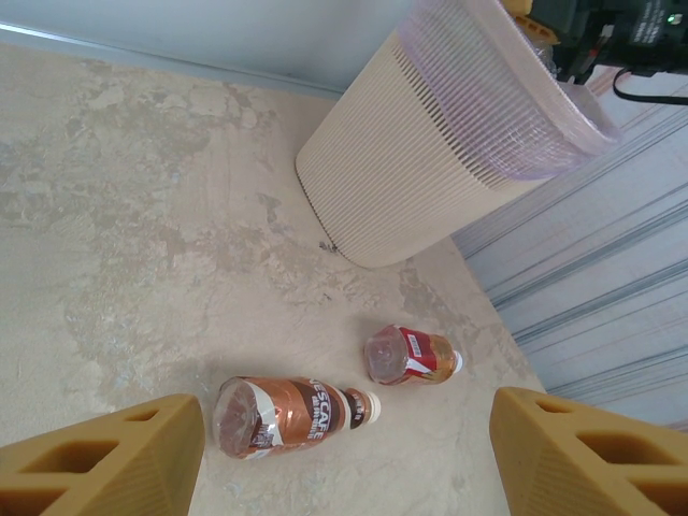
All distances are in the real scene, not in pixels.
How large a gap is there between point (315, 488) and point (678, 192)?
64.7cm

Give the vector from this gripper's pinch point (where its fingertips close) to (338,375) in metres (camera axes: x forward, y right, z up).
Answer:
(0.342, -0.002, -0.091)

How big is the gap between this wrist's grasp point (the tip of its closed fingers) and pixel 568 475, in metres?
0.047

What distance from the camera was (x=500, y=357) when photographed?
26.15 inches

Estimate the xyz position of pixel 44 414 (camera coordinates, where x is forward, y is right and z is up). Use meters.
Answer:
(0.266, -0.189, -0.102)

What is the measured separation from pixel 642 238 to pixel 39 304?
0.771 meters

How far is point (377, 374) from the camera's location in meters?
0.452

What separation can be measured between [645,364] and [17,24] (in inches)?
37.20

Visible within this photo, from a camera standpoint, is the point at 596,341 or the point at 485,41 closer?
the point at 485,41

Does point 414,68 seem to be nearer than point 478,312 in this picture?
Yes

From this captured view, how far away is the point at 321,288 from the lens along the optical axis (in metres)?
0.484

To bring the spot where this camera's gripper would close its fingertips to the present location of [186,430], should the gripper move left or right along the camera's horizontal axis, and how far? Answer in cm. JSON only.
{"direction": "left", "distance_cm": 3.3}

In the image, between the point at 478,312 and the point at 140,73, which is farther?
the point at 478,312

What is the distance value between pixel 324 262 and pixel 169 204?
0.188m

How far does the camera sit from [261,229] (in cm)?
47.2

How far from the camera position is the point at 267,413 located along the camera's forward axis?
0.963 feet

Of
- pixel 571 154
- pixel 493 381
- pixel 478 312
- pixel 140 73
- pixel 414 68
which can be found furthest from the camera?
pixel 478 312

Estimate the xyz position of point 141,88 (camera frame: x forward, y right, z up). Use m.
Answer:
(0.461, -0.220, 0.185)

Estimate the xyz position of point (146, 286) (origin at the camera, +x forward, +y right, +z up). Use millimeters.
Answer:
(352, -163, -26)

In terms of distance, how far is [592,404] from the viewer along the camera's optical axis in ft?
2.383

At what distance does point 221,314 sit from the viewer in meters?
0.385

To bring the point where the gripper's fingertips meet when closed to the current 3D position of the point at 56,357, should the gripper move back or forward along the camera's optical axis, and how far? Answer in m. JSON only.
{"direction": "forward", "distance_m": 0.191}

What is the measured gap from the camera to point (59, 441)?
72 millimetres

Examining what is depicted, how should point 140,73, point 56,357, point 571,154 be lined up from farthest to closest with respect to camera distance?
1. point 140,73
2. point 571,154
3. point 56,357

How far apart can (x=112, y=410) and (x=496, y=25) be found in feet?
1.372

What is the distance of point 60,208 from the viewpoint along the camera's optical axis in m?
0.338

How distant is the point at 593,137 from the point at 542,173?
5.6cm
